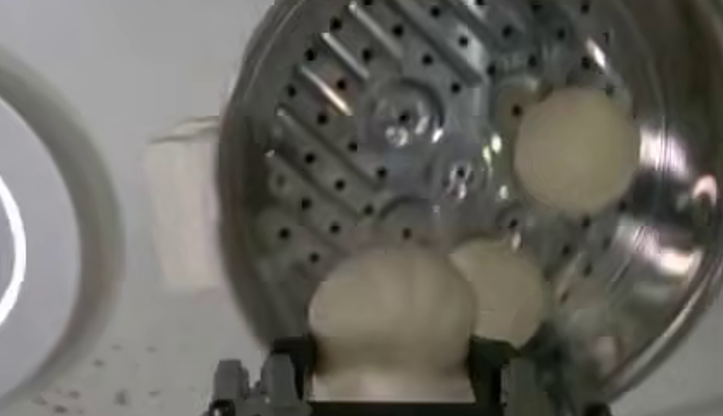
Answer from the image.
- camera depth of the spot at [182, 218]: 29.2 centimeters
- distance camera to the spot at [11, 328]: 48.1 centimeters
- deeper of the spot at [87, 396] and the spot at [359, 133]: The spot at [87, 396]
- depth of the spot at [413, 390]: 21.3 centimeters
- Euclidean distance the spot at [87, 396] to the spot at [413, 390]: 42.1 centimeters
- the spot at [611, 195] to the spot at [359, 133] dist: 15.8 centimeters
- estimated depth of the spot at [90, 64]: 44.9 centimeters
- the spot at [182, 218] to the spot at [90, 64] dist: 23.2 centimeters
